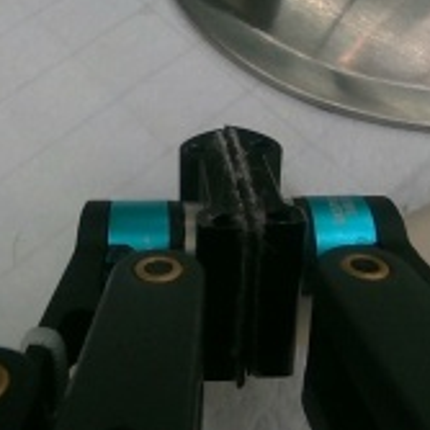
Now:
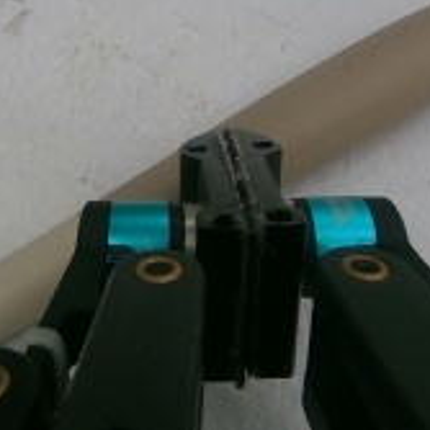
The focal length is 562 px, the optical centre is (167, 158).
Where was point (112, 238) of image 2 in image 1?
on the gripper
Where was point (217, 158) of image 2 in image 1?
on the gripper
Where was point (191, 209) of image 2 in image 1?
on the gripper
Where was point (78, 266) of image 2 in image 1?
on the gripper
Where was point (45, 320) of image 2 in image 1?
on the gripper
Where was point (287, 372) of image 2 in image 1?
on the gripper
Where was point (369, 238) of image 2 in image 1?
on the gripper
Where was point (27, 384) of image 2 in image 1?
on the gripper
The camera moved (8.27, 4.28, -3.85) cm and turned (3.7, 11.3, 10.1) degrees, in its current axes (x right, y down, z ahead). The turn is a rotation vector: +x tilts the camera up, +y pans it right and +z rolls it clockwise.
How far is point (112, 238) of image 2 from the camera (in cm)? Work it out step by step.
Same point in image 1: it moves with the camera, so can't triangulate
Depth by eye ≈ 7.9 cm
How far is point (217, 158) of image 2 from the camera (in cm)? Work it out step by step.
Same point in image 1: it moves with the camera, so can't triangulate
Depth by eye ≈ 9.2 cm
